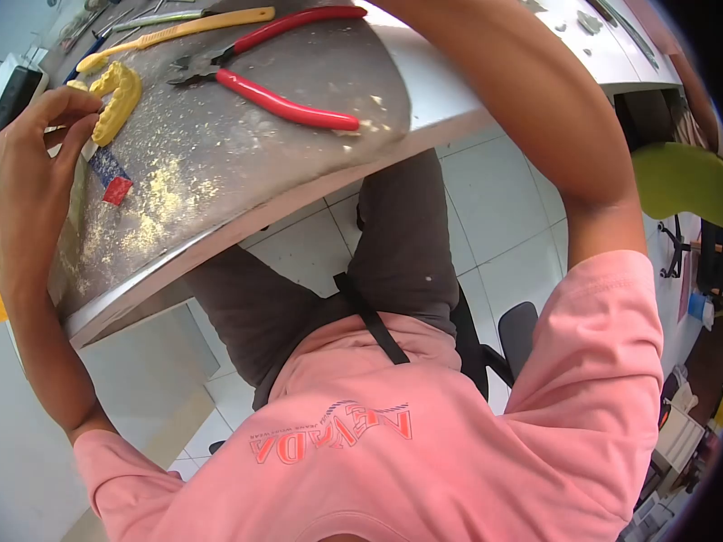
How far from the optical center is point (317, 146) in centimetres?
13.2

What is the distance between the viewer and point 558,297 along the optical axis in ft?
0.523

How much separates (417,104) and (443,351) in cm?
36.4

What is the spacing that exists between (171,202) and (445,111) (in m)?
0.165

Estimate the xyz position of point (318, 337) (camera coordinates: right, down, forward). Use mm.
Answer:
(-63, 100, 407)

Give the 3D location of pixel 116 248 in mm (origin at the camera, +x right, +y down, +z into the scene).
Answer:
(-158, -17, 130)

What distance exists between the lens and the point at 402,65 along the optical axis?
5.08 inches

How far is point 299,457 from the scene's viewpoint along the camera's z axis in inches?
8.96

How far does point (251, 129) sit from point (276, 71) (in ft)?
0.132

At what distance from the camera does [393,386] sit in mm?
292

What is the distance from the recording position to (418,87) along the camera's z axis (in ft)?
0.431

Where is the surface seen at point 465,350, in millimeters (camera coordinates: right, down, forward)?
(231, 169, 564)

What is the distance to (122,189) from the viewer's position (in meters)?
0.120

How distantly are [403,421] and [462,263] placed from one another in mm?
817

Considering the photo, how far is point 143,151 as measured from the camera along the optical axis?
122mm

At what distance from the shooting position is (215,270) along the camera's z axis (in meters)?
0.428
